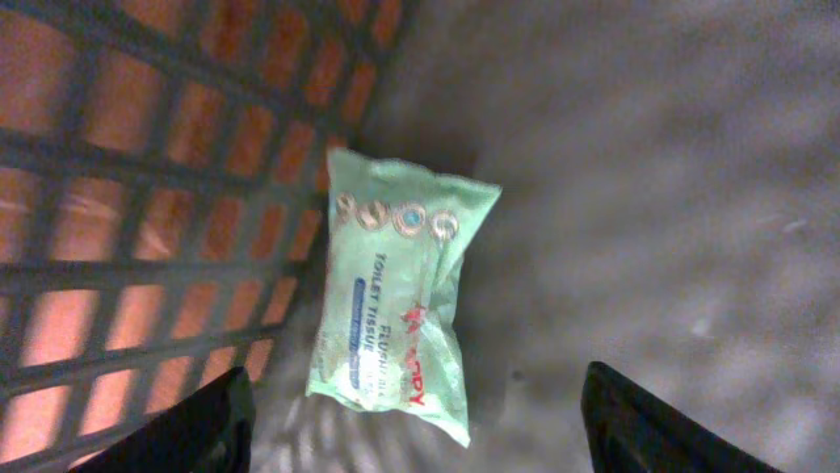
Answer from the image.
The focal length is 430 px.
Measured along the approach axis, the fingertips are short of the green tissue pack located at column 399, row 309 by 2.7 in.
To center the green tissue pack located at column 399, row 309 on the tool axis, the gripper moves 0.3 in to the left and 1.1 in down.
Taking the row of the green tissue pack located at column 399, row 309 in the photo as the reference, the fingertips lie below it.
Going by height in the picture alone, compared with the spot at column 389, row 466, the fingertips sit higher.
